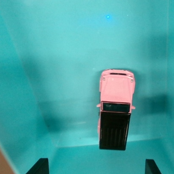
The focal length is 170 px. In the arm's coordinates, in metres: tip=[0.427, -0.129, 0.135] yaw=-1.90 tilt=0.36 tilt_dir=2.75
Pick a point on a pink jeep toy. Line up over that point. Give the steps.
Pink jeep toy: pixel (116, 108)
Going straight down, the gripper lands at: (102, 117)
Error right in the picture ~ 0.020 m
Error up in the picture ~ 0.012 m
Picture right, in the arm's axes = (cos(yaw), sin(yaw)) = (cos(-1.90), sin(-1.90)) = (-0.323, -0.946)
Picture up, in the arm's axes = (-sin(yaw), cos(yaw)) = (0.946, -0.323)
Move = error right * picture right + error up * picture up = 0.020 * (-0.323, -0.946) + 0.012 * (0.946, -0.323) = (0.005, -0.023) m
New position = tip + move = (0.427, -0.129) + (0.005, -0.023) = (0.432, -0.152) m
Length of the move = sqrt(0.005**2 + (-0.023)**2) = 0.024 m
Lined up to begin with (within 0.02 m)? 0.024 >= 0.02, so no
